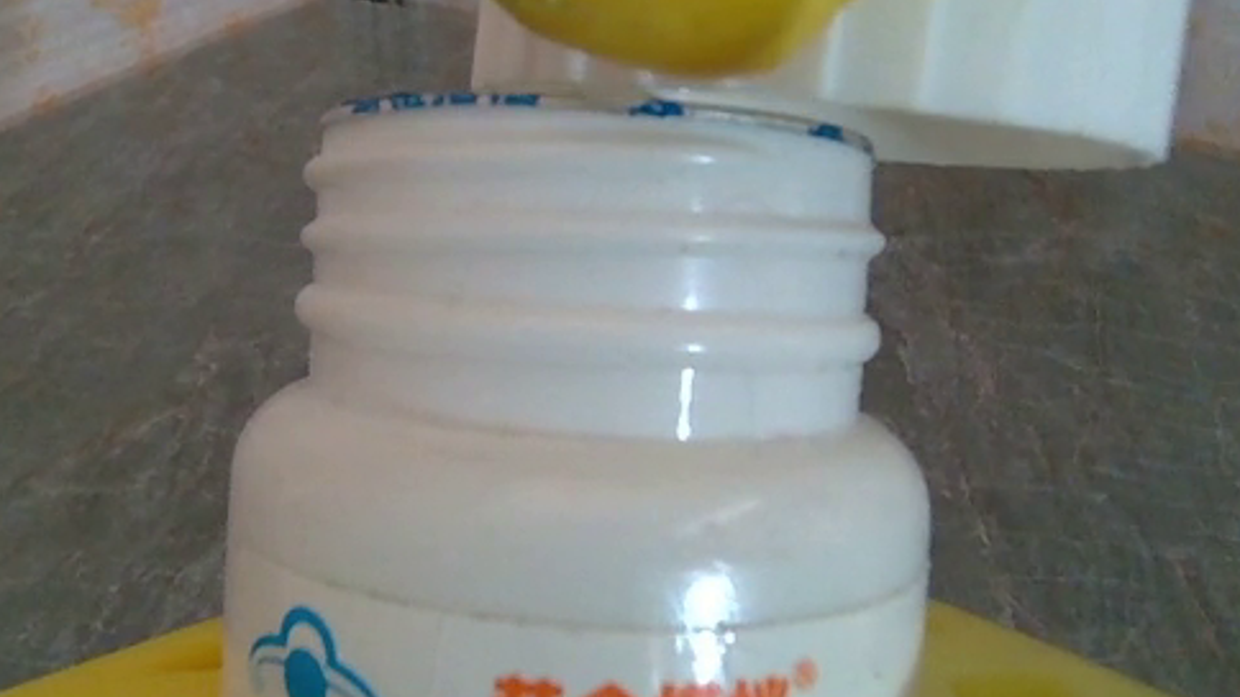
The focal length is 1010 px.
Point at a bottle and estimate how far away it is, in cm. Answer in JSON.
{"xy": [575, 567], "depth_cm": 5.2}
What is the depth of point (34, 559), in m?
0.26
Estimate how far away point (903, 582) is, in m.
0.06
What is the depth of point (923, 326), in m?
0.35
